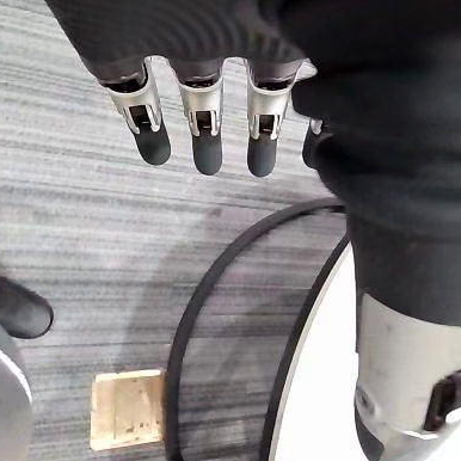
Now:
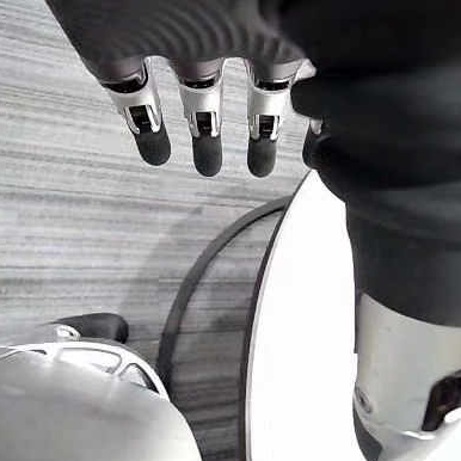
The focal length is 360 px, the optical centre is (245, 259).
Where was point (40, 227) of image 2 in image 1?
[55, 226]
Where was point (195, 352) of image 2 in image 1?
[205, 356]
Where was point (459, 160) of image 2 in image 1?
on the gripper
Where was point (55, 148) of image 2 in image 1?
[71, 141]
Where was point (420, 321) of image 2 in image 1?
on the gripper
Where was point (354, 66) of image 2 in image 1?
on the gripper
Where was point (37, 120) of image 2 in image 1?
[52, 107]
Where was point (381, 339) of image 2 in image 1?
on the gripper
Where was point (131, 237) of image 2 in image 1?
[148, 238]
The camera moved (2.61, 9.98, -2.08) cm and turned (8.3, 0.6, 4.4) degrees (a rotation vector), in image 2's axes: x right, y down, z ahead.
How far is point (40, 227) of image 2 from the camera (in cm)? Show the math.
In image 1: (55, 226)
Lens distortion: small
Without the rotation = (55, 226) rotated by (-8.3, -0.6, -4.4) degrees = (50, 293)
Disparity in y = 293 - 227 = 66 px
Pixels from centre = 293 - 259 = 34 px
Depth = (focal length × move down - pixels from centre × move ahead) / disparity = (360 × 9.98 - 34 × (-2.08)) / 66 = (3592.8 - (-70.72)) / 66 = 3663.52 / 66 = 55.5 cm
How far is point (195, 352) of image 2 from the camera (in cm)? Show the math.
In image 1: (205, 356)
Lens distortion: small
Without the rotation = (205, 356) rotated by (-8.3, -0.6, -4.4) degrees = (209, 418)
Disparity in y = 418 - 352 = 66 px
Pixels from centre = 418 - 259 = 159 px
Depth = (focal length × move down - pixels from centre × move ahead) / disparity = (360 × 9.98 - 159 × (-2.08)) / 66 = (3592.8 - (-330.72)) / 66 = 3923.52 / 66 = 59.4 cm
